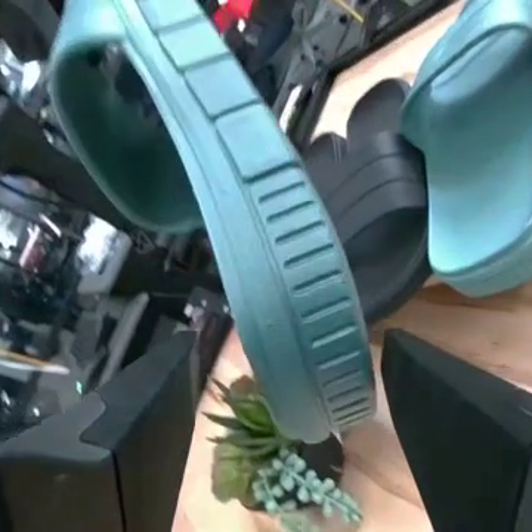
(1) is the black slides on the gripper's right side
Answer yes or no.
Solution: yes
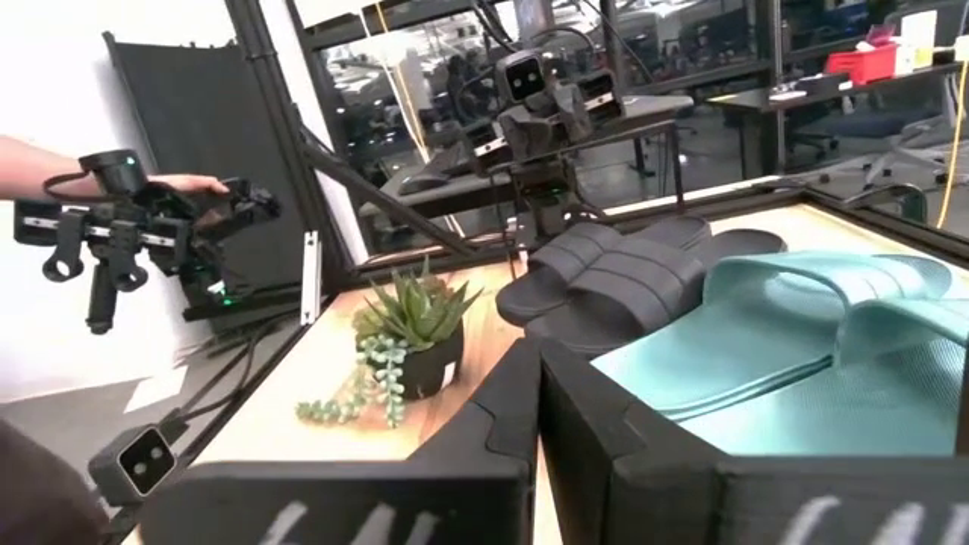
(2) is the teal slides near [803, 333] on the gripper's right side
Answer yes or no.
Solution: yes
